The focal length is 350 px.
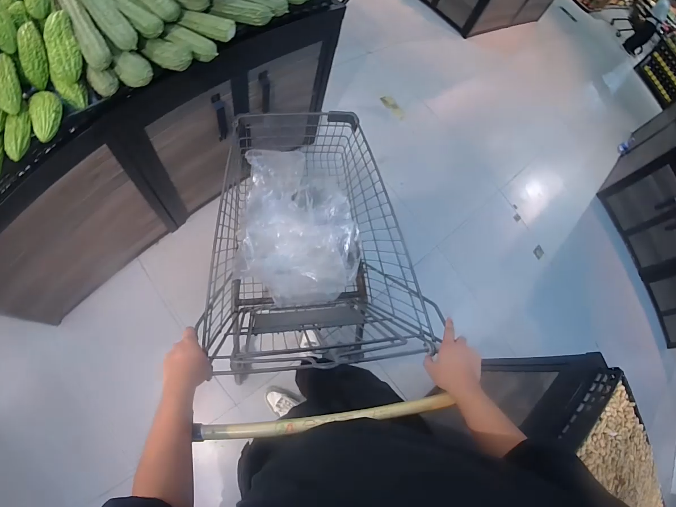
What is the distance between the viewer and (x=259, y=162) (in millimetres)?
1020

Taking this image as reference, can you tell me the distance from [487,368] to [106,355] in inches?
63.02

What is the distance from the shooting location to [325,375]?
2.633ft

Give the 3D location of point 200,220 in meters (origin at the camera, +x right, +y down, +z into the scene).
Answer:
(-0.579, -0.142, 1.394)

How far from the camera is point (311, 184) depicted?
106.7cm

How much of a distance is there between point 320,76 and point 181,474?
1.22 metres

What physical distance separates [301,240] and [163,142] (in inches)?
20.14

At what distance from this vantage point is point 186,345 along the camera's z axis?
53.2cm

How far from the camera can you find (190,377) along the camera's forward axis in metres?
0.49

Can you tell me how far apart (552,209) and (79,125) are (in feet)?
7.10

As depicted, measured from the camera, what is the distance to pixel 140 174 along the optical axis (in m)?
0.92

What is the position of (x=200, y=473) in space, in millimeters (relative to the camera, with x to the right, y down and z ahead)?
(-567, 916, 1161)

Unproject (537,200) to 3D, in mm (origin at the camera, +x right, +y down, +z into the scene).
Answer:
(1138, -311, 1739)

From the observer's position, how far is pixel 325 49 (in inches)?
40.27

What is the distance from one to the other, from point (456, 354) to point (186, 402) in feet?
1.49

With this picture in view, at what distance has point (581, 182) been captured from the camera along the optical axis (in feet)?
6.06

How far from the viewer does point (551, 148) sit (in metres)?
1.90

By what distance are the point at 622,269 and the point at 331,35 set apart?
85.86 inches
